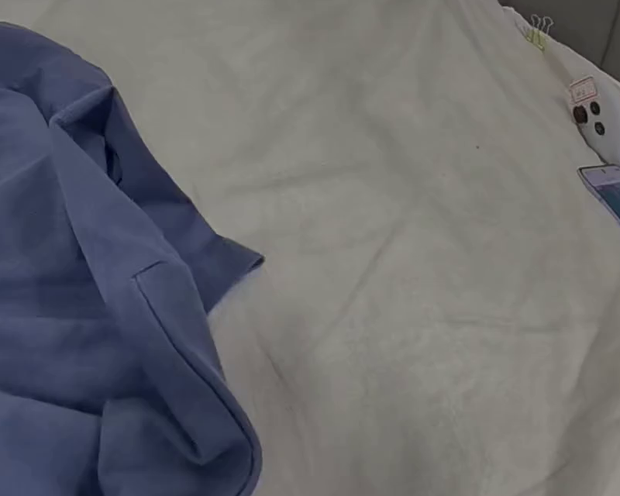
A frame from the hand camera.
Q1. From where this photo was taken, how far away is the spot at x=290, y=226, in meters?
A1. 0.189

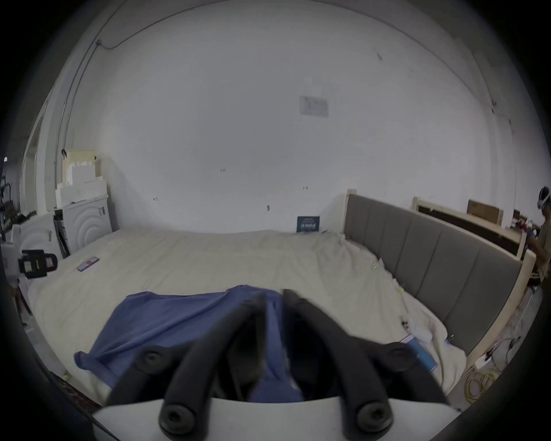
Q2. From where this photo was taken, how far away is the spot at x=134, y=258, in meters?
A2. 0.673

